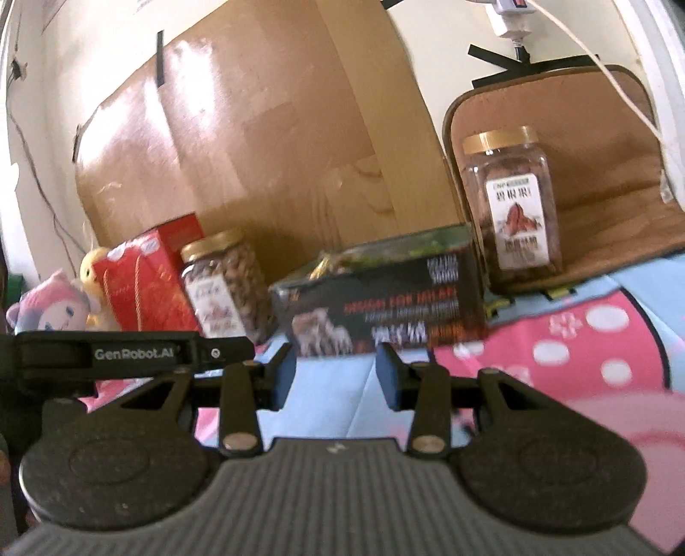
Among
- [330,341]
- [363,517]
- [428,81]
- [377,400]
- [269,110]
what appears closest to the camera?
[363,517]

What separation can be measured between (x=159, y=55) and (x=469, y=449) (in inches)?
26.76

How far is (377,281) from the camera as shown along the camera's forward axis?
264 millimetres

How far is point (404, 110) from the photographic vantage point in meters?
0.38

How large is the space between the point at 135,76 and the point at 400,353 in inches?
26.55

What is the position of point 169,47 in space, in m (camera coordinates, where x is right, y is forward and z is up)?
(-0.302, 0.417, 0.419)

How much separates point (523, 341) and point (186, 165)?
1.796 ft

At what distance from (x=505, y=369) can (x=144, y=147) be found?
2.132 ft

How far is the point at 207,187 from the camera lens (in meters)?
0.49

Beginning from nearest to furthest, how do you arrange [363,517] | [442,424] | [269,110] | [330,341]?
[363,517]
[442,424]
[330,341]
[269,110]

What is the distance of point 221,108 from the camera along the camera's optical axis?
437 millimetres

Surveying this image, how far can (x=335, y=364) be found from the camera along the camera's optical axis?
0.955ft

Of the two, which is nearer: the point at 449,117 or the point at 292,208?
the point at 449,117

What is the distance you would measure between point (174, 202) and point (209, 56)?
272 millimetres

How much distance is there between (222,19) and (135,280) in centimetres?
45.2

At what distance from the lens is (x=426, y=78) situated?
359 millimetres

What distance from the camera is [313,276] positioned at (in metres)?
0.30

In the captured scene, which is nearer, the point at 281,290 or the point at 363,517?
the point at 363,517

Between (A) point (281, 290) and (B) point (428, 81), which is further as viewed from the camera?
(B) point (428, 81)

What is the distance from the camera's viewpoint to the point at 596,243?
298 mm

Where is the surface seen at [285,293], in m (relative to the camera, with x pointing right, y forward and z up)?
(-0.046, 0.307, -0.018)

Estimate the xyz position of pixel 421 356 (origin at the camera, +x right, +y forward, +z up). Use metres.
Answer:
(0.074, 0.256, -0.069)

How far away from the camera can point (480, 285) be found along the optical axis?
24.1 centimetres
